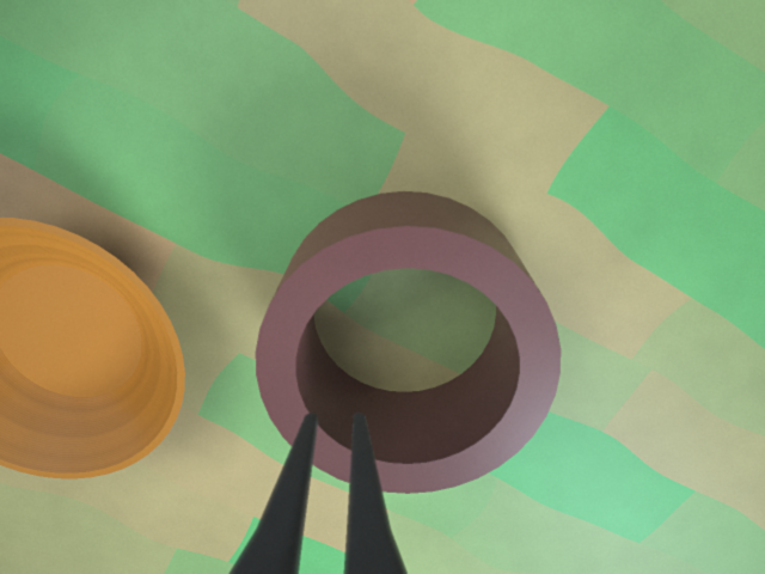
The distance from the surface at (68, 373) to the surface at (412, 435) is 14.8cm.
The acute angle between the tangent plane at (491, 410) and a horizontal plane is 90 degrees.
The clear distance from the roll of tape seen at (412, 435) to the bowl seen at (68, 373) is 3.2cm.
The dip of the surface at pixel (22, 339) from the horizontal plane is 0 degrees.
